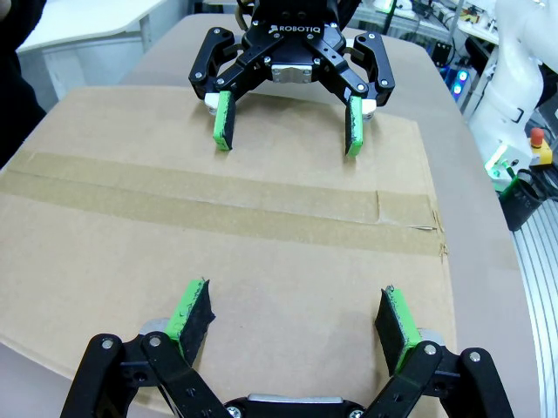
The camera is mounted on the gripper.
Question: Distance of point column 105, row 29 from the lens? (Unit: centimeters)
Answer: About 64 cm.

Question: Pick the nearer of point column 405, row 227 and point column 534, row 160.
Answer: Point column 405, row 227.

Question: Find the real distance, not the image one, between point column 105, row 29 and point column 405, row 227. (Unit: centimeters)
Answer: About 85 cm.

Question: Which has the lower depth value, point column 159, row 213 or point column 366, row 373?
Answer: Point column 366, row 373.

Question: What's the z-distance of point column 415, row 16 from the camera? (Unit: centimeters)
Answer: About 123 cm.

